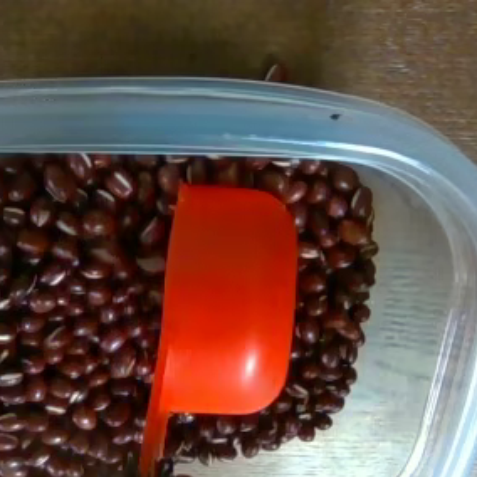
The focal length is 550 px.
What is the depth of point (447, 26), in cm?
15.1
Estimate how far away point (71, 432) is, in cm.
14.8
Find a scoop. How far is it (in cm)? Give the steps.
Location: (229, 276)
Edges: (162, 330), (288, 347)
Apparent size = sqrt((288 - 162)^2 + (347 - 330)^2) = 127 px
Real size: about 2.7 cm
Distance = focal length * real size / apparent size = 550 * 2.7 / 127 = 11.7 cm
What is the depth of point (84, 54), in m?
0.160
